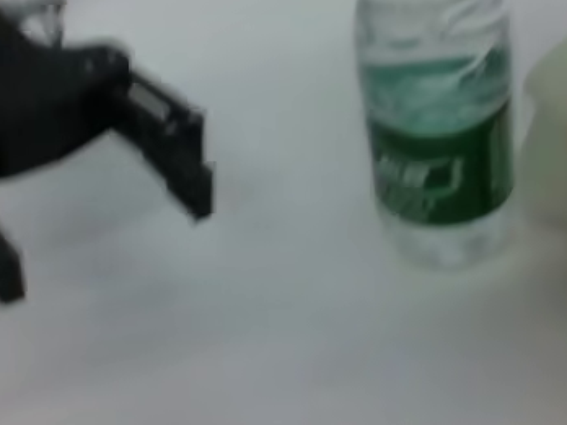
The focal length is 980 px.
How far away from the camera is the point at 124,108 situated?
1.095 feet

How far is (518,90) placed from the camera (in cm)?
50.4

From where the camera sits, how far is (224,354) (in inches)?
16.22

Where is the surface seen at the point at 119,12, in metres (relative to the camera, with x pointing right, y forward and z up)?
(-0.102, 0.615, 0.126)

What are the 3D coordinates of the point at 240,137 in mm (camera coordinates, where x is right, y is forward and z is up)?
(-22, 510, 39)

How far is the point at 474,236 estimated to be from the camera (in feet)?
1.37

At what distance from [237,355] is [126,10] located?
287mm

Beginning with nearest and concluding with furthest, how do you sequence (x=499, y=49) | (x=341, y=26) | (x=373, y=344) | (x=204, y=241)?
(x=499, y=49) < (x=373, y=344) < (x=204, y=241) < (x=341, y=26)

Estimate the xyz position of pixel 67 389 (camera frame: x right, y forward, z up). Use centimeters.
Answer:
(-8.8, 41.2, -7.3)

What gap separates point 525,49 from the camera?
526mm

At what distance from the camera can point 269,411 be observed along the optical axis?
1.277ft

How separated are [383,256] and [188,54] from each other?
201 mm

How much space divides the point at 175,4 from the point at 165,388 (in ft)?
0.95

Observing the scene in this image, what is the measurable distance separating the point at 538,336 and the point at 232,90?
227 mm

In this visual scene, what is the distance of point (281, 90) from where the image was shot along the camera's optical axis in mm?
534

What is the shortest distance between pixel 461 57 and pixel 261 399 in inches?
6.08

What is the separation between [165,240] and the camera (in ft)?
1.53

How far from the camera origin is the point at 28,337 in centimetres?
43.5

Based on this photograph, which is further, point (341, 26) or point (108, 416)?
point (341, 26)

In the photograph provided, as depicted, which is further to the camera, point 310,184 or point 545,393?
point 310,184

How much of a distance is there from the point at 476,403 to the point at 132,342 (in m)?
0.15

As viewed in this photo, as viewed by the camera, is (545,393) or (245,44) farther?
(245,44)

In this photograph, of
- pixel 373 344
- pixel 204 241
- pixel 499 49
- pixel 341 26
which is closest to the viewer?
pixel 499 49
